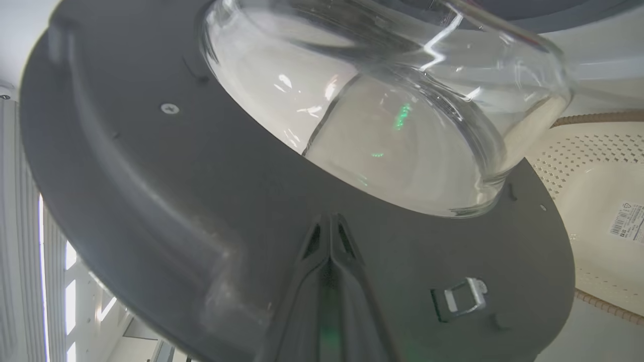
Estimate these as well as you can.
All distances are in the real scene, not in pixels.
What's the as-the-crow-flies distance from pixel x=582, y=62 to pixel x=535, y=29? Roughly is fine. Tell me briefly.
Around 7 cm, point to point.

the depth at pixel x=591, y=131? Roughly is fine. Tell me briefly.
Close to 35 cm.

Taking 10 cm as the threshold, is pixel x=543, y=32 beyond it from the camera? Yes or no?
Yes

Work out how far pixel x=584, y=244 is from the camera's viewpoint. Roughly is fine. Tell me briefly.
37 cm, roughly.

